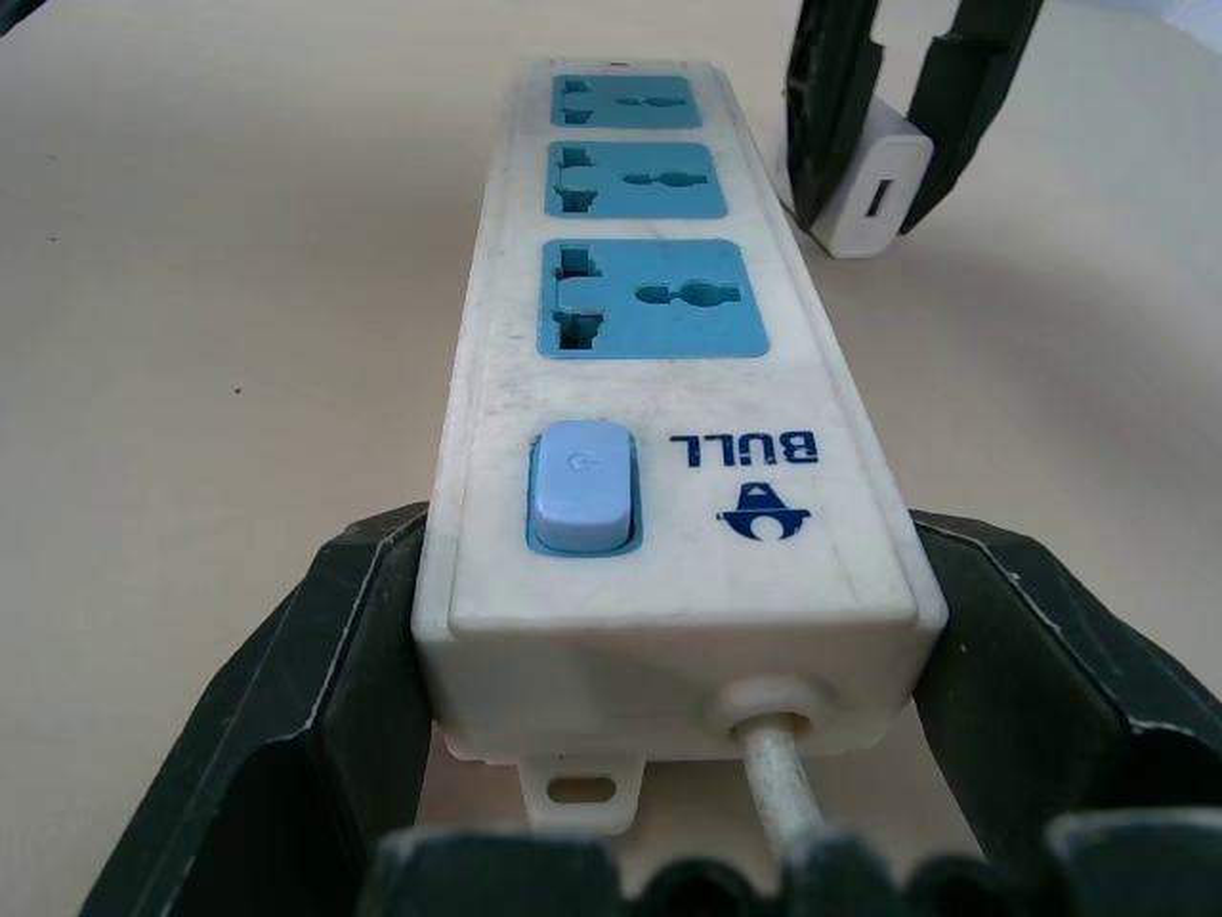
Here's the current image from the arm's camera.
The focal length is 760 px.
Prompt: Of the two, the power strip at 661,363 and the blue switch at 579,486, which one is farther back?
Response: The power strip

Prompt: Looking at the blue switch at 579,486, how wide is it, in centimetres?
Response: ~1.0 centimetres

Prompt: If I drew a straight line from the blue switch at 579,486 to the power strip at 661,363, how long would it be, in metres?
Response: ~0.028 metres

